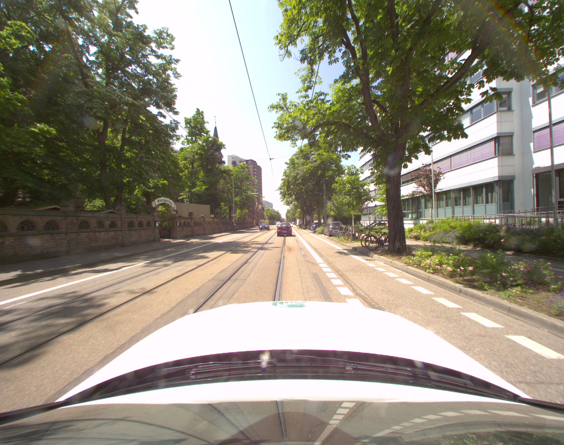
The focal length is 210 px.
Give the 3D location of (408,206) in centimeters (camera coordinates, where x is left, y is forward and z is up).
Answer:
(-1543, 2656, 188)

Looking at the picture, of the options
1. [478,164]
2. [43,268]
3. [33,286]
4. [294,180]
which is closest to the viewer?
[33,286]

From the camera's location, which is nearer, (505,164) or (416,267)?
(416,267)

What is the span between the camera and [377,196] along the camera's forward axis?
13.7 metres

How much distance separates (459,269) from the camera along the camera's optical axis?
5.46 metres

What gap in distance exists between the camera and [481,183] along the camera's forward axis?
52.9 feet

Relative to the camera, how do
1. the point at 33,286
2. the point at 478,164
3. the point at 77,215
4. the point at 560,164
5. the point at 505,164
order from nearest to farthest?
the point at 33,286 < the point at 77,215 < the point at 560,164 < the point at 505,164 < the point at 478,164

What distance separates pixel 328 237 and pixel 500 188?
1279cm

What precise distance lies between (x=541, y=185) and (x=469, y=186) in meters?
3.78

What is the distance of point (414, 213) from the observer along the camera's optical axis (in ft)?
82.9

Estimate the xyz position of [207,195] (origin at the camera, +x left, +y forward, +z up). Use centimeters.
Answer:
(1336, 3593, 440)

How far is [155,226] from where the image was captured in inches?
706

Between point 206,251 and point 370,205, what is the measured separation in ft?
107

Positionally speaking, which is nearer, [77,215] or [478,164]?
[77,215]

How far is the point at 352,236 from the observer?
14867mm

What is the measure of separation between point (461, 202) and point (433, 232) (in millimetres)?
9074

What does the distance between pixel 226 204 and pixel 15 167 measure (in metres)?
35.9

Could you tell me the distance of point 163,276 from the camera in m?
6.46

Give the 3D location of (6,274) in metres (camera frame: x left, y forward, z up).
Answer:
(9.74, 7.35, -1.83)

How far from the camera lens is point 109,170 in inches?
642

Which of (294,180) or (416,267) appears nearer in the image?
(416,267)

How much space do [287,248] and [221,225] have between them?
1036 inches

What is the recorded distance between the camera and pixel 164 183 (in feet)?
73.7
